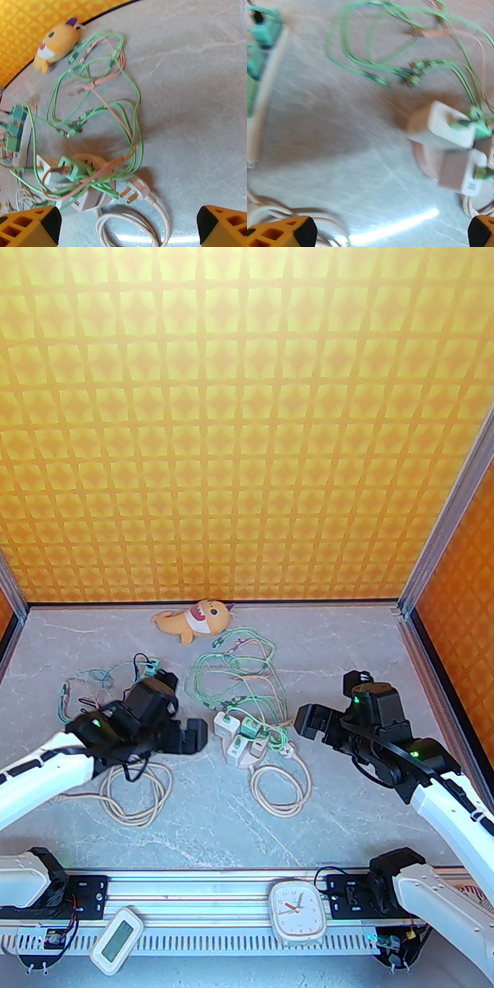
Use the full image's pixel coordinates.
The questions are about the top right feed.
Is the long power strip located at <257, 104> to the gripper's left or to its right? Left, judging by the image.
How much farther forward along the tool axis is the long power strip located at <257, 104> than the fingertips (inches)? Something like 4.3 in.
